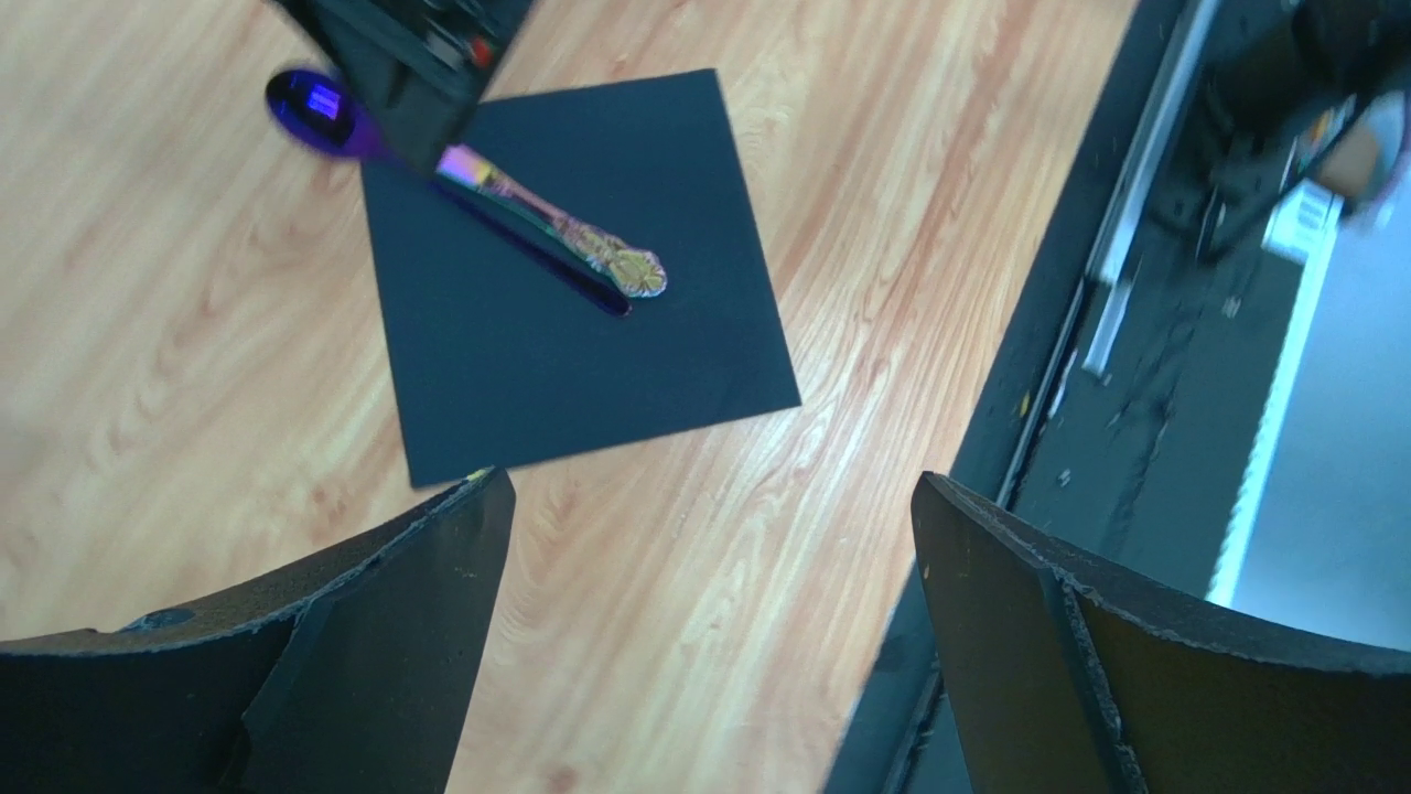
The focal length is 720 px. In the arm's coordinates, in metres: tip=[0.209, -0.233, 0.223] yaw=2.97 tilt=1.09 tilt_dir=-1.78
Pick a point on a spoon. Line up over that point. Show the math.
Spoon: pixel (321, 114)
Where the gripper would land: (678, 533)
Error right in the picture ≈ -0.188 m
Error up in the picture ≈ 0.204 m
Picture right, in the arm's axes = (cos(yaw), sin(yaw)) = (cos(2.97), sin(2.97)) = (-0.985, 0.171)
Picture up, in the arm's axes = (-sin(yaw), cos(yaw)) = (-0.171, -0.985)
Move = error right × picture right + error up × picture up = -0.188 × (-0.985, 0.171) + 0.204 × (-0.171, -0.985) = (0.150, -0.233) m
Target = tip + move = (0.209, -0.233) + (0.150, -0.233) = (0.359, -0.466) m
Length of the move = √(0.150² + (-0.233)²) = 0.277 m
Lined up before moving (within 0.02 m)? 0.277 ≥ 0.02, so no
